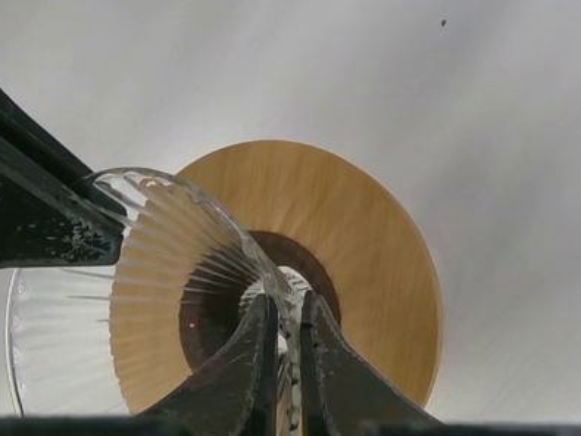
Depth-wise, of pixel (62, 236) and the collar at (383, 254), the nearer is pixel (62, 236).
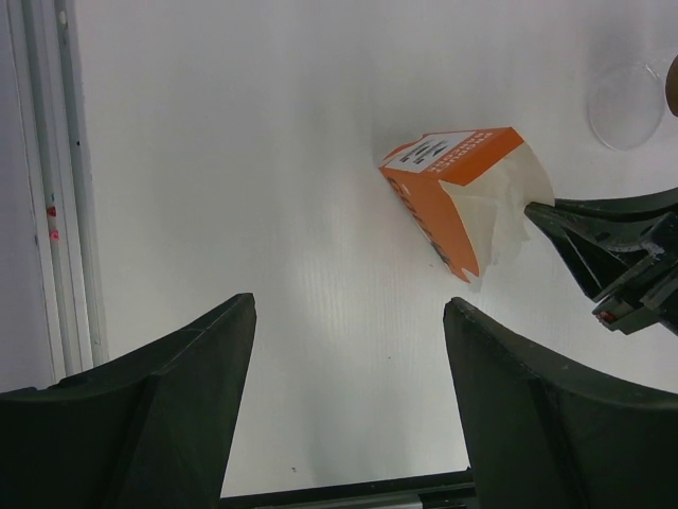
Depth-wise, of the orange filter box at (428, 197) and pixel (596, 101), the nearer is the orange filter box at (428, 197).
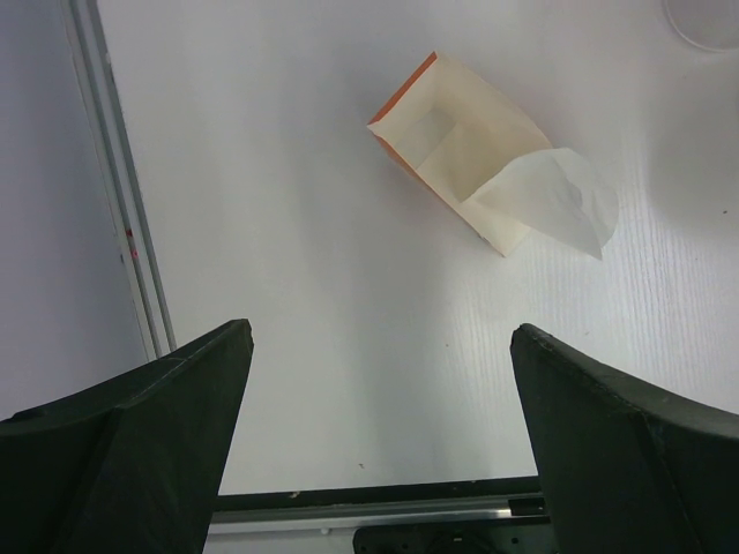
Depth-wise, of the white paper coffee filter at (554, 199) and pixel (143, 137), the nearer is the white paper coffee filter at (554, 199).
